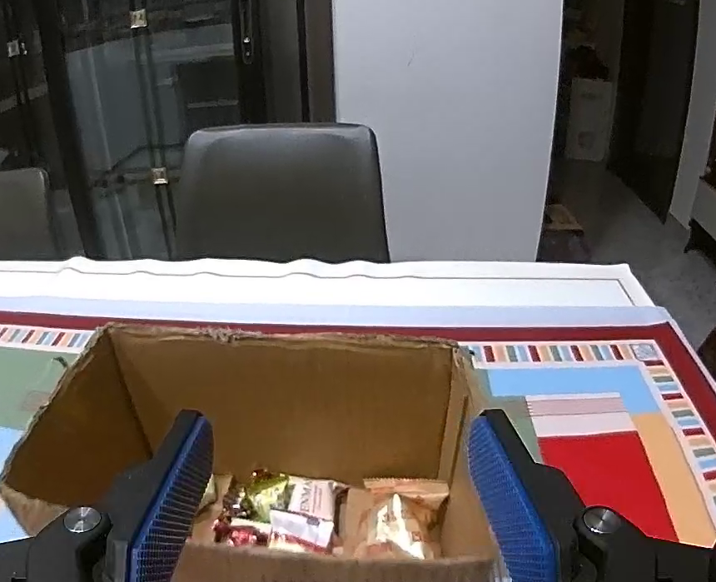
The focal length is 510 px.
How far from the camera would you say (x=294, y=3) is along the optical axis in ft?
4.030

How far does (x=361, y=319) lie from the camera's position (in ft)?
1.873

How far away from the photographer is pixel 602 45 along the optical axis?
2977mm

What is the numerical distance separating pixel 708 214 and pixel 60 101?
2.666 m

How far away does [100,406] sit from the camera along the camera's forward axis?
299mm

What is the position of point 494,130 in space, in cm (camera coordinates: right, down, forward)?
(36.7, -42.8, 129.7)

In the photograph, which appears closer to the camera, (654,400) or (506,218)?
(654,400)

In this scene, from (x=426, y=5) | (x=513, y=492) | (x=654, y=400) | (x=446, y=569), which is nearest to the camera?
(x=513, y=492)

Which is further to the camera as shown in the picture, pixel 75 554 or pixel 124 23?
pixel 124 23

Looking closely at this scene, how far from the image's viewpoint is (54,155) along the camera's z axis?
5.066 feet

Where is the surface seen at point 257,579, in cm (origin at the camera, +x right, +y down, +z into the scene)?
(-4.1, 12.0, 18.7)

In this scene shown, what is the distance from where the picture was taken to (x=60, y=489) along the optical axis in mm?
243

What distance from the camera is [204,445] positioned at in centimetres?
11.3

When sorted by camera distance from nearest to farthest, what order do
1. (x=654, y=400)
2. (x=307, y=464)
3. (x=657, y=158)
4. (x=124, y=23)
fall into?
1. (x=307, y=464)
2. (x=654, y=400)
3. (x=124, y=23)
4. (x=657, y=158)

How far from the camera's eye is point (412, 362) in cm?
30.4

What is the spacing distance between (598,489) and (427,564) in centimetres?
26.1

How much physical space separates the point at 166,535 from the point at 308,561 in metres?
0.107

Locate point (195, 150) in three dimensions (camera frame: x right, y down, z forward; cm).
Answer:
(-30.3, -26.3, 90.2)

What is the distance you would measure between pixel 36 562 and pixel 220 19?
1493 mm

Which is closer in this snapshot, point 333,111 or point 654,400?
point 654,400

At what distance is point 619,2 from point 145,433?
11.662ft

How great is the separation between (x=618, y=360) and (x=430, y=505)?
0.997 feet

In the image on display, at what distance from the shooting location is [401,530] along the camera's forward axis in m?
0.295
